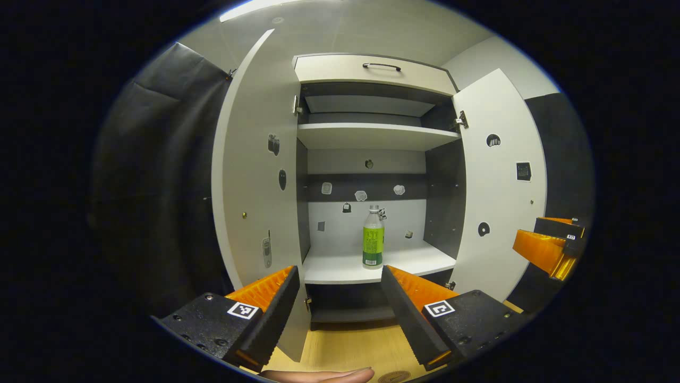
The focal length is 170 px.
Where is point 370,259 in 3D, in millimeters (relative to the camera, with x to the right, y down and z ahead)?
(90, 218, 456)

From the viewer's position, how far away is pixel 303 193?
21.45 inches

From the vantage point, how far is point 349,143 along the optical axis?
0.560 m

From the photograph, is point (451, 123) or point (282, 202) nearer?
point (282, 202)

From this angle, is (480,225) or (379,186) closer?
(480,225)

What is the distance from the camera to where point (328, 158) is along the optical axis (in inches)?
25.12

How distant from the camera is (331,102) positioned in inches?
20.52

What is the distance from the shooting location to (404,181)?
65.3 cm

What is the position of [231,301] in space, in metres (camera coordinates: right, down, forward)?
(-0.066, 0.075, 0.068)

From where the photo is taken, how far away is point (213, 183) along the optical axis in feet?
0.395

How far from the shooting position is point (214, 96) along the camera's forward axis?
1.622 ft

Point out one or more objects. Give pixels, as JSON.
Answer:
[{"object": "clear bottle", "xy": [373, 237]}, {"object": "round coaster", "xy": [394, 376]}, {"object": "handle", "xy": [381, 66]}]

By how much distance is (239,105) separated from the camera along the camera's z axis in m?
0.129

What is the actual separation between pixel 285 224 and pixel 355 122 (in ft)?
1.755

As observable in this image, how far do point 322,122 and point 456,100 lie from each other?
1.649 feet

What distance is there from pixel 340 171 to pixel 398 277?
54.9cm

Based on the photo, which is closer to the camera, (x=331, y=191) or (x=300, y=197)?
(x=300, y=197)

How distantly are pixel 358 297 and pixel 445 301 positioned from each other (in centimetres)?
58.5
